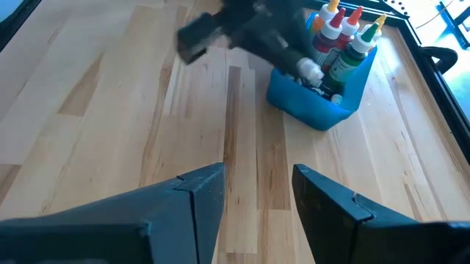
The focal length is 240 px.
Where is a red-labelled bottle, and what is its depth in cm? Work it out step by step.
Location: (325, 37)
Opposite edges: (320, 30), (335, 40)
Span in pixels = sqrt((335 - 320)^2 + (40 - 30)^2) = 18 px
Real span ≈ 2.7 cm
Distance = focal length * real span / span in pixels = 240 * 2.7 / 18 = 36.0 cm
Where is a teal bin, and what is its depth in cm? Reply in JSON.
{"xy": [292, 97], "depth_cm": 33.7}
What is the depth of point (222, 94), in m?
0.365
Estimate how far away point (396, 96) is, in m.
0.447
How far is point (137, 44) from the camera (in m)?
0.382
